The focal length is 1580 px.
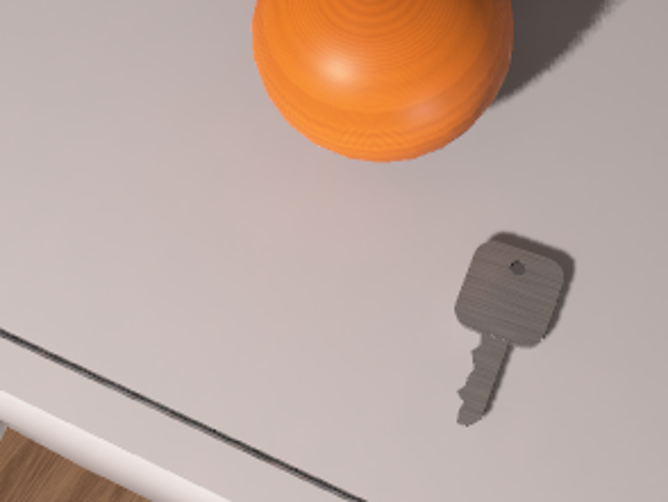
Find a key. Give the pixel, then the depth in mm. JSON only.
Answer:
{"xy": [503, 314], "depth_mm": 386}

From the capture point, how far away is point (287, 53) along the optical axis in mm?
361

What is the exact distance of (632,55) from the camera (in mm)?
404

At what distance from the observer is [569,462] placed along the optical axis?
378 millimetres

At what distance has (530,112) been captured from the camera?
0.40m

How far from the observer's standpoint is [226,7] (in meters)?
0.42

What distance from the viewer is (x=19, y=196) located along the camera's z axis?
412 mm
